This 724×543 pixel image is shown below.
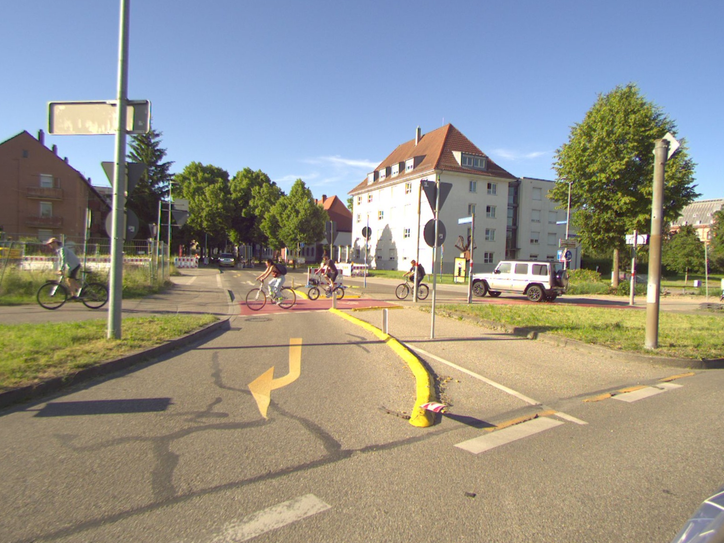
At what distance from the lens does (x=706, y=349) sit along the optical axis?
319 inches

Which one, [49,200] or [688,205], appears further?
[49,200]

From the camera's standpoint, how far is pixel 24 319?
1059cm

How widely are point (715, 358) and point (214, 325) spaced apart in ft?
31.0

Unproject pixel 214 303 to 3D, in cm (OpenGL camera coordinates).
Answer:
(-497, -106, -1558)

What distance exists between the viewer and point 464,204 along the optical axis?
54.9 m

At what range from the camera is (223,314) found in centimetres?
1320

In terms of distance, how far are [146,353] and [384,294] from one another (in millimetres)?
14456

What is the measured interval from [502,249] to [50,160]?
5131 centimetres

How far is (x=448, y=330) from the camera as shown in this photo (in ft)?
35.4

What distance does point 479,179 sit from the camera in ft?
183

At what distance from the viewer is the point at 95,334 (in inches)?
323

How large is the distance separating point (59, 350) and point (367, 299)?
12855mm

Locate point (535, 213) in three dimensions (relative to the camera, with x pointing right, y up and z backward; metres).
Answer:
(21.82, 7.05, -59.61)

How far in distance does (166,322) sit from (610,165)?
25.1 metres

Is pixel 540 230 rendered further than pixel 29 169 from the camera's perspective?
Yes

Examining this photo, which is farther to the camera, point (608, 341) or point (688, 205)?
point (688, 205)

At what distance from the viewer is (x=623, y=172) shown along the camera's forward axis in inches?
1058

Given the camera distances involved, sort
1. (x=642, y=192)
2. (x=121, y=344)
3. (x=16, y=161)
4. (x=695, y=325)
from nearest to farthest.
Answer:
(x=121, y=344)
(x=695, y=325)
(x=642, y=192)
(x=16, y=161)

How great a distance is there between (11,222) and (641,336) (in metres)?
55.3

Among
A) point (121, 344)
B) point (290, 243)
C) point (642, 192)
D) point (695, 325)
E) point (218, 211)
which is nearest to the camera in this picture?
point (121, 344)

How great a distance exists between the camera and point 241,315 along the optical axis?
13.1m

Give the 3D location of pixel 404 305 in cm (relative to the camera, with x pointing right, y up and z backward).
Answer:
(143, -113, -1599)
